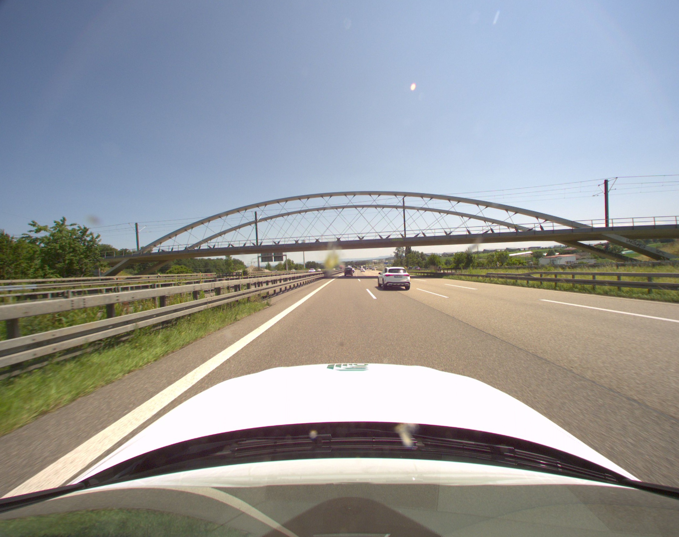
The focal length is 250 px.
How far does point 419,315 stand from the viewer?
821 centimetres

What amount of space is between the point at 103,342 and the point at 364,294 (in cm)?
1178

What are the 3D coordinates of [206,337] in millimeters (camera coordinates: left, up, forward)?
(3104, -1567, 5701)

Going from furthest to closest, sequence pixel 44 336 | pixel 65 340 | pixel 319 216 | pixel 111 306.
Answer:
pixel 319 216
pixel 111 306
pixel 65 340
pixel 44 336

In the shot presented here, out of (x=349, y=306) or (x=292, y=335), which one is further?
(x=349, y=306)

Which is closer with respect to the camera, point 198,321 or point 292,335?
point 292,335

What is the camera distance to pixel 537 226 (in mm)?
35737

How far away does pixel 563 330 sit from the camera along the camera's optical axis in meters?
5.96

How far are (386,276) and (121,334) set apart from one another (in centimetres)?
1397

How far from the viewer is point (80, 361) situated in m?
3.90

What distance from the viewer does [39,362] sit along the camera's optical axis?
3.60m

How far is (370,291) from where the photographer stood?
1639 centimetres

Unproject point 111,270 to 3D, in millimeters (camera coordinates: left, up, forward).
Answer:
(48750, -683, 53279)

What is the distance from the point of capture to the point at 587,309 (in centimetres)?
876

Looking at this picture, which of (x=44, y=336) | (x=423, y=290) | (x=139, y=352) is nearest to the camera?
(x=44, y=336)

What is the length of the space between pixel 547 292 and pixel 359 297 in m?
11.2

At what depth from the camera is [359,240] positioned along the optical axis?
41258 mm

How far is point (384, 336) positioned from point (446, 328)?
1.76m

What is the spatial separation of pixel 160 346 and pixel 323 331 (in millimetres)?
3260

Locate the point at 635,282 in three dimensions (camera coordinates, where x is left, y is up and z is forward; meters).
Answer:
(-13.99, -0.73, 12.21)

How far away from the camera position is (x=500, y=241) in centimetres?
4518

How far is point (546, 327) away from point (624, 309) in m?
5.30

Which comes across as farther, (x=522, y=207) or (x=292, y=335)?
(x=522, y=207)
